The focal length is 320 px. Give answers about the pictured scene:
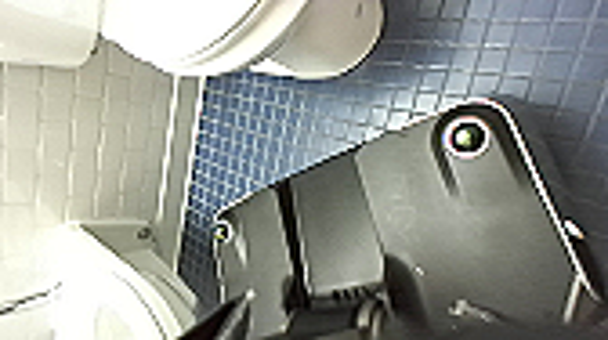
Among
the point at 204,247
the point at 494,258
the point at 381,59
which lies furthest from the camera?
the point at 204,247

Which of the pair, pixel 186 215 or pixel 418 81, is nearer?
pixel 418 81

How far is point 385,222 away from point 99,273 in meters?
0.73

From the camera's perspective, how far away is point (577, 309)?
1.206 ft

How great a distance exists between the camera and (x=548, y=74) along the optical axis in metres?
0.61

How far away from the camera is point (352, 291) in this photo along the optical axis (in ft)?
1.81

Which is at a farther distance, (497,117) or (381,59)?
(381,59)

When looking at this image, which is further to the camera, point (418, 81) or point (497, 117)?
point (418, 81)

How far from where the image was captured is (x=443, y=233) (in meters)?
0.45

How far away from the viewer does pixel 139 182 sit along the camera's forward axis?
1087 mm

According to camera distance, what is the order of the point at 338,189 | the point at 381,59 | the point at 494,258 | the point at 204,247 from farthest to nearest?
the point at 204,247 → the point at 381,59 → the point at 338,189 → the point at 494,258

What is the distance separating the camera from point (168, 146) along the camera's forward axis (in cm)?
113.1

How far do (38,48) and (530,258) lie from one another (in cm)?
96.7

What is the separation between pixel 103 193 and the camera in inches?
39.41

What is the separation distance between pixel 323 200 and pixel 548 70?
1.668ft

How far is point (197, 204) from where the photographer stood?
4.020 feet

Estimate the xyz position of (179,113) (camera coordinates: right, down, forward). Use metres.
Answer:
(-0.414, -0.210, 1.125)

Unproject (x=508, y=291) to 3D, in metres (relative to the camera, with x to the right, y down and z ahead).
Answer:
(0.271, 0.151, 0.400)

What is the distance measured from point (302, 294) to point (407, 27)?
0.66 metres

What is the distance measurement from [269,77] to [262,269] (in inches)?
23.75

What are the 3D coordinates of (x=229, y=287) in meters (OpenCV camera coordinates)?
(-0.148, 0.260, 0.714)

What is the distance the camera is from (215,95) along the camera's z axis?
3.711ft

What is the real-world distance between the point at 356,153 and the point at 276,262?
0.27m
